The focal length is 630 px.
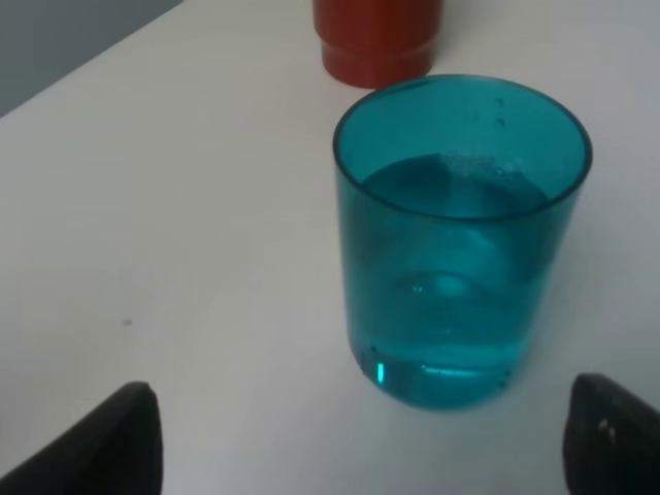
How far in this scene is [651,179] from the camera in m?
0.328

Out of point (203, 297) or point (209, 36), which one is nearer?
point (203, 297)

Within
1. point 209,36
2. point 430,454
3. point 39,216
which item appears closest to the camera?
point 430,454

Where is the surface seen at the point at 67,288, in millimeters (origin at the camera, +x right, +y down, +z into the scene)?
(-119, 20, 288)

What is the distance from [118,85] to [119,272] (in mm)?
179

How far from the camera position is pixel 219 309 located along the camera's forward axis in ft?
0.904

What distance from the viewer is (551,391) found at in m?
0.239

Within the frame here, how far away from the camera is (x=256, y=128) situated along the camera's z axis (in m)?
0.379

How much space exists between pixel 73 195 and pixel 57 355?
4.28 inches

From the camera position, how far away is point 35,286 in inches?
11.40

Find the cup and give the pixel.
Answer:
(458,236)

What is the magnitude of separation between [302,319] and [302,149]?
4.99 inches

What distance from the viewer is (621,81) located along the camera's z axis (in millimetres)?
400

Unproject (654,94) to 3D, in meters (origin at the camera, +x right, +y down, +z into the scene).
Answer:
(0.199, -0.092, 0.387)

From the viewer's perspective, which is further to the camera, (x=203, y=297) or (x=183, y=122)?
(x=183, y=122)

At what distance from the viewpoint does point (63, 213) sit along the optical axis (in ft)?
1.072

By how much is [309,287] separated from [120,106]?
0.202m

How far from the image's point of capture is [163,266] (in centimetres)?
29.6
